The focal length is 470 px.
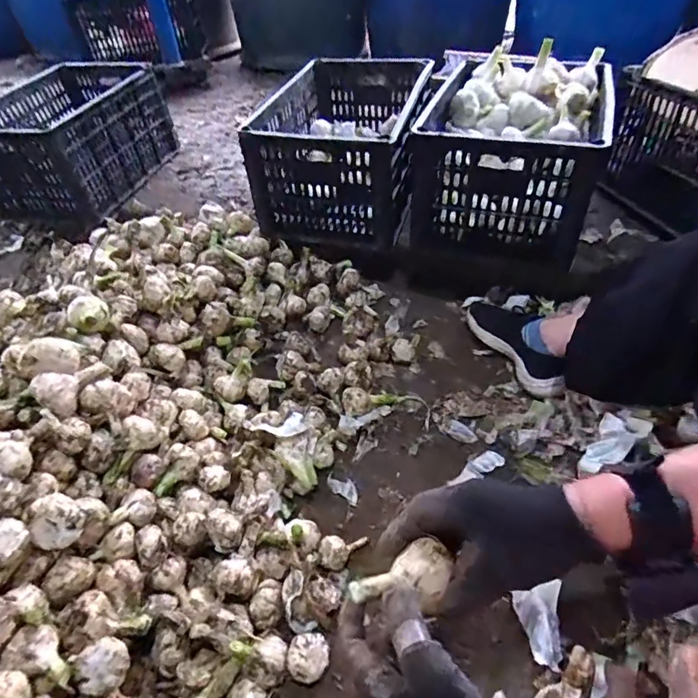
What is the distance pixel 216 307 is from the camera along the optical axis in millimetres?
811

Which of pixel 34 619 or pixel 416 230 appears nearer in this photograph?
pixel 34 619

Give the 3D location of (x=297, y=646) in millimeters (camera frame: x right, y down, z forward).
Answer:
(-58, 334, 531)

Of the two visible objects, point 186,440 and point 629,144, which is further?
point 629,144

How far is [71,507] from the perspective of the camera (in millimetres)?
527

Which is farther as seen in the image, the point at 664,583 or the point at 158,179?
the point at 158,179

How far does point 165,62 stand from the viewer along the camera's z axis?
1.65 metres

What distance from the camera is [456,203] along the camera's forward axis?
0.84m

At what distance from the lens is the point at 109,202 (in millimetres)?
1142

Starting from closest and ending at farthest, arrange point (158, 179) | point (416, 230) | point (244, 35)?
1. point (416, 230)
2. point (158, 179)
3. point (244, 35)

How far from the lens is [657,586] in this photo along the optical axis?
0.32 meters

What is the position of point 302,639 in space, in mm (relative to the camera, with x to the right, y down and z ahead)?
(-53, 329, 537)

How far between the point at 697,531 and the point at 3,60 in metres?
2.94

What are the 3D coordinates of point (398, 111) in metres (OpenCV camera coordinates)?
(0.119, -0.570, 1.139)

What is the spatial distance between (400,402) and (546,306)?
1.099 feet

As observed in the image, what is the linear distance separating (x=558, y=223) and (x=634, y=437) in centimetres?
37.3

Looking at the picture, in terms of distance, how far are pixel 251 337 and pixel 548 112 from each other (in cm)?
70.4

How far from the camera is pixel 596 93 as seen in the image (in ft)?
2.93

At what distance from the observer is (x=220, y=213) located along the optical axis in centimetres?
102.8

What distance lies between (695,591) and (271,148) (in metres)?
0.85

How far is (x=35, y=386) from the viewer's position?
57.6 centimetres

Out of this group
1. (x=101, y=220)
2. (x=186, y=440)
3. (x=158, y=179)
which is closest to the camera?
(x=186, y=440)

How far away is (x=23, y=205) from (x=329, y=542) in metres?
1.08
